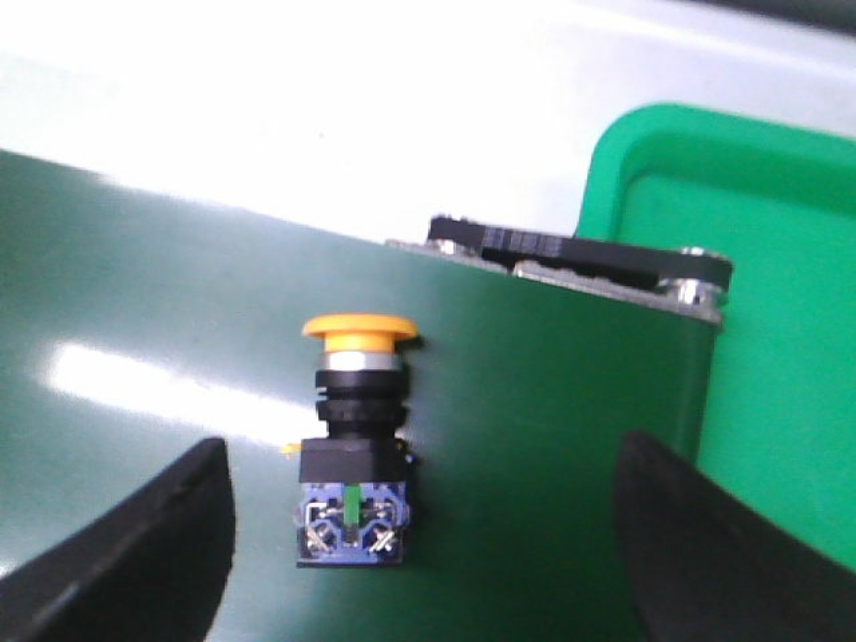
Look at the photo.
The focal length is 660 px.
How far apart are the jaw tips and the green tray located at (759, 193) (inches)? Round it.
11 inches
